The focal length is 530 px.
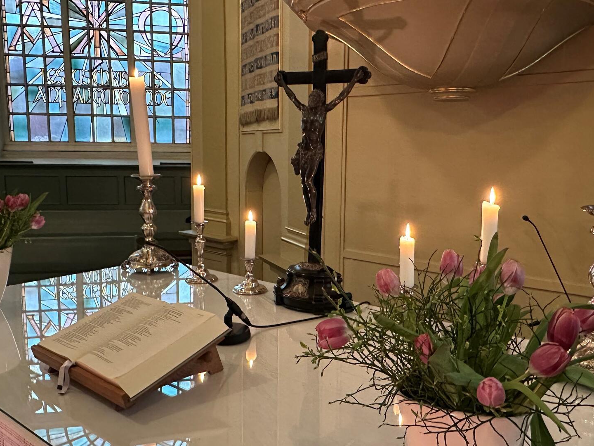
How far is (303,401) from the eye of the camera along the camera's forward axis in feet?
3.32

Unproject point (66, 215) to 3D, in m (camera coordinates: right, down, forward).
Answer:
(-2.46, -0.08, 5.68)

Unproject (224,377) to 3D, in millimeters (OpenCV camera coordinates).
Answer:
(-153, 326, 1116)

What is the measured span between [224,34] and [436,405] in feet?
12.0

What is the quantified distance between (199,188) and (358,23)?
0.74 meters

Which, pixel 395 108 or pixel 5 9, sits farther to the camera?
pixel 5 9

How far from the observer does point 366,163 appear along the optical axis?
254 centimetres

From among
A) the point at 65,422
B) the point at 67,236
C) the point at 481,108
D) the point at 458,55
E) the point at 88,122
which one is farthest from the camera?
the point at 88,122

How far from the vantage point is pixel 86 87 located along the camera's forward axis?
6.50 m

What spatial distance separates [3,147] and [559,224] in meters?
6.25

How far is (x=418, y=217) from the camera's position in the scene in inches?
92.8

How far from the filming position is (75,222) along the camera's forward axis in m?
5.68

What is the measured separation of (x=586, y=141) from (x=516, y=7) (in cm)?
70

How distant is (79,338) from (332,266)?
5.58 ft

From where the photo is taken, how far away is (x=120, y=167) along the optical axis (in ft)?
18.9

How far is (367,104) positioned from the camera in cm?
250

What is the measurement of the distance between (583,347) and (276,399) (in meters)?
0.62

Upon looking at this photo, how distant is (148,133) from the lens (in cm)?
195

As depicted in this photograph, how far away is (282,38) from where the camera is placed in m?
3.27

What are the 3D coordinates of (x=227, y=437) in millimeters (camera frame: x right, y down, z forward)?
(-117, 359, 887)

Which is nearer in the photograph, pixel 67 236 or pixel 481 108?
pixel 481 108

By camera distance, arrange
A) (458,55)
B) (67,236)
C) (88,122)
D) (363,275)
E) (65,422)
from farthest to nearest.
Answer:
(88,122) → (67,236) → (363,275) → (458,55) → (65,422)
